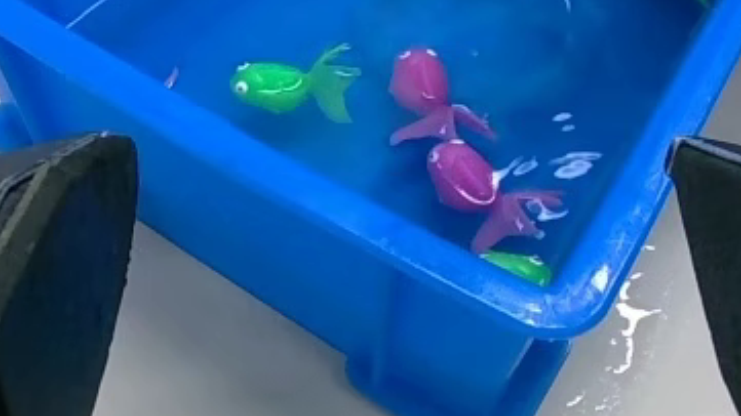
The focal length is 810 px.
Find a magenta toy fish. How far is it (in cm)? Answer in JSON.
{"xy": [464, 179], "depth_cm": 22.8}
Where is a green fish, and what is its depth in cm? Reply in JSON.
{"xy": [271, 87], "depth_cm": 24.4}
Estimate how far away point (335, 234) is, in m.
0.153
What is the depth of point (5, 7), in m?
0.181
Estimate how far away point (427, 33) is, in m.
0.286
